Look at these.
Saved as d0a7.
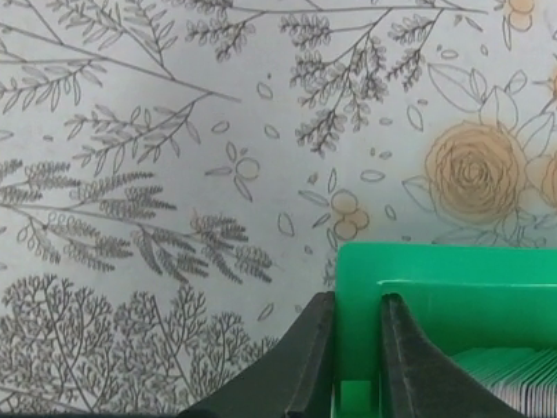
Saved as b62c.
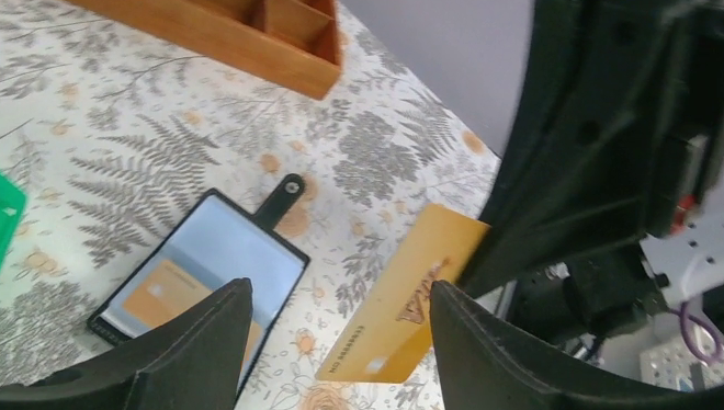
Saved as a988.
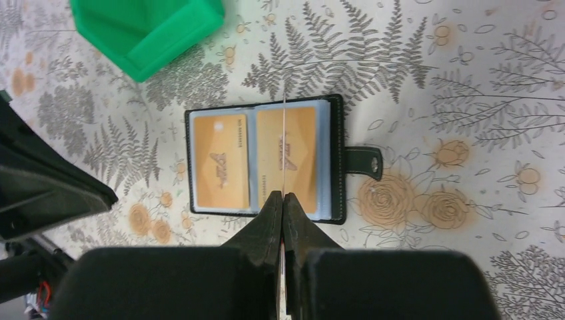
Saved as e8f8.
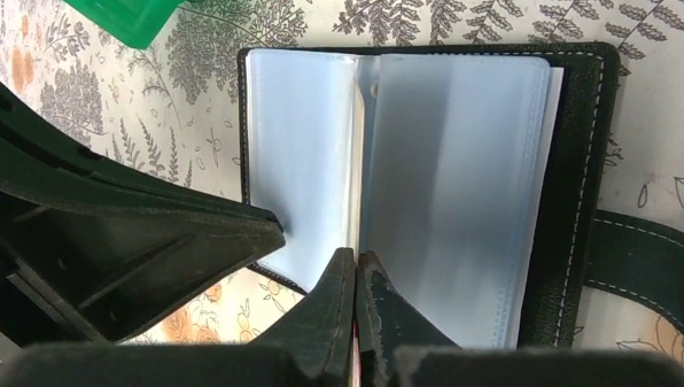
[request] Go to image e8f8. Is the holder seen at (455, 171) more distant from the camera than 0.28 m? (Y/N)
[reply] N.
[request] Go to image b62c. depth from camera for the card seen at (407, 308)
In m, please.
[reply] 0.188
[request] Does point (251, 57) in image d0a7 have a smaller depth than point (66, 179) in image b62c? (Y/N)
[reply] Y.
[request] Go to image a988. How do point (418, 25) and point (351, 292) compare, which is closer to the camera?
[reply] point (351, 292)
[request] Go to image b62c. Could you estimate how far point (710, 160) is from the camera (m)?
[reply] 0.174
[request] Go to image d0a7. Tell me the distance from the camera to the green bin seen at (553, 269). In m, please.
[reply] 0.137
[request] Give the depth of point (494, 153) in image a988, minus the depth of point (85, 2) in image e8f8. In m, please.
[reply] -0.048
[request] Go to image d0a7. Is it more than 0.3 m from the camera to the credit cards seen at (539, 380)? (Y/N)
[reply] N.
